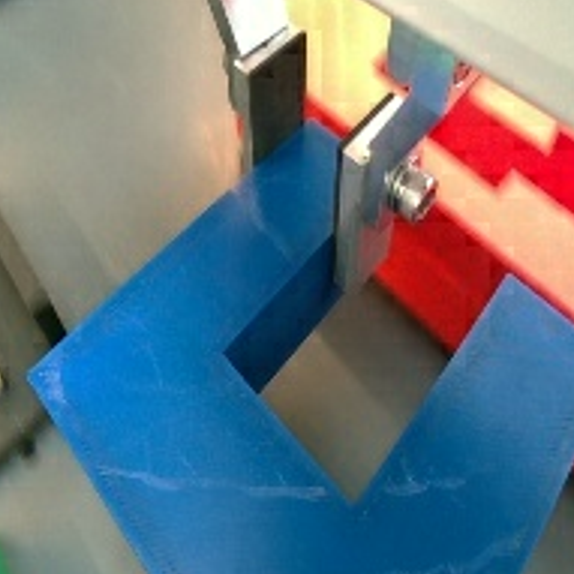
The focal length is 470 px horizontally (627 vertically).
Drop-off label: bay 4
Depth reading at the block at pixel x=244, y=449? 104 millimeters
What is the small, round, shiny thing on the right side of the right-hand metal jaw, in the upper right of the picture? A metal bolt head
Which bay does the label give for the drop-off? Bay 4
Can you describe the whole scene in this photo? Two metal gripper jaws are positioned at one arm of a large blue angular piece with an open notch in it. Behind it are a bright red object and pale yellowish areas, with grey surfaces around them.
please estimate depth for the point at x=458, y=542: 93 millimeters
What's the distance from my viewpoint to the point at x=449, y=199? 171 millimeters
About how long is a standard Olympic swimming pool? A standard Olympic swimming pool is 50 metres long.
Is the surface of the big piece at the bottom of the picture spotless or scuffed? Scuffed, with pale scratch marks
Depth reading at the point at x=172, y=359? 116 millimeters
